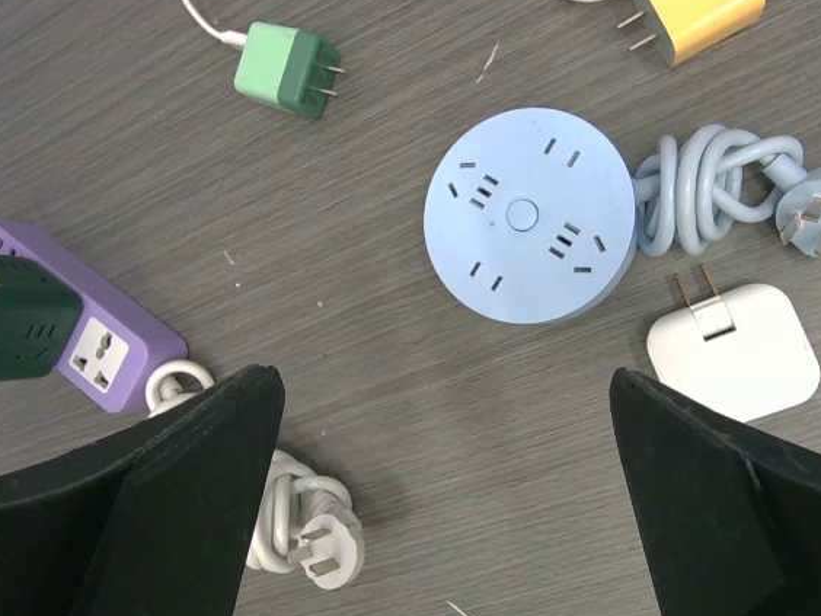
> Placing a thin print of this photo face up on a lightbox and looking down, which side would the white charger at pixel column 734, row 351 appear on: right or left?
Right
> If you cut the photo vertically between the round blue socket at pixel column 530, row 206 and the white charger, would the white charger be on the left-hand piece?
No
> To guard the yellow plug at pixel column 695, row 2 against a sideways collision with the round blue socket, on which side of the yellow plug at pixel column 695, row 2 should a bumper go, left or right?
Left
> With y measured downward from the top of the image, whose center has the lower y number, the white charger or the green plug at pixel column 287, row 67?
The green plug
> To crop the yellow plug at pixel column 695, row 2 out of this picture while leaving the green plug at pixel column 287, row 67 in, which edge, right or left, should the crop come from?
Right
